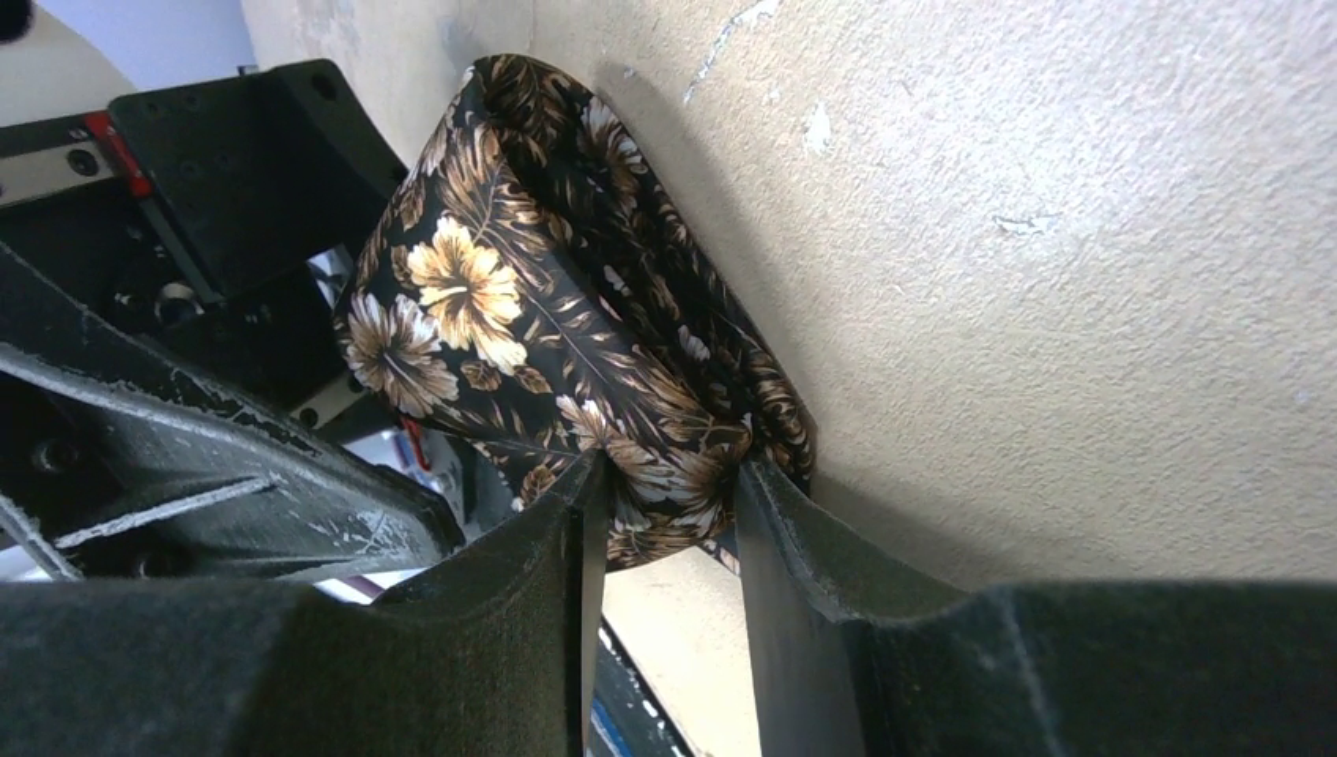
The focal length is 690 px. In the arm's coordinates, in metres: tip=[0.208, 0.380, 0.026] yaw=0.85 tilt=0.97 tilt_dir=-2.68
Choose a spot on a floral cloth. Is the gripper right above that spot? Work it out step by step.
Floral cloth: pixel (521, 300)
Going straight down, the gripper lands at: (734, 431)
Error right in the picture ≈ -0.016 m
Error up in the picture ≈ 0.039 m
Picture right, in the arm's axes = (cos(yaw), sin(yaw)) = (cos(0.85), sin(0.85)) = (0.660, 0.751)
Picture up, in the arm's axes = (-sin(yaw), cos(yaw)) = (-0.751, 0.660)
Move = error right × picture right + error up × picture up = -0.016 × (0.660, 0.751) + 0.039 × (-0.751, 0.660) = (-0.040, 0.014) m
New position = tip + move = (0.208, 0.380) + (-0.040, 0.014) = (0.168, 0.394) m
Distance to move = √((-0.040)² + 0.014²) = 0.042 m
Lined up (within 0.02 m)? 0.042 ≥ 0.02, so no
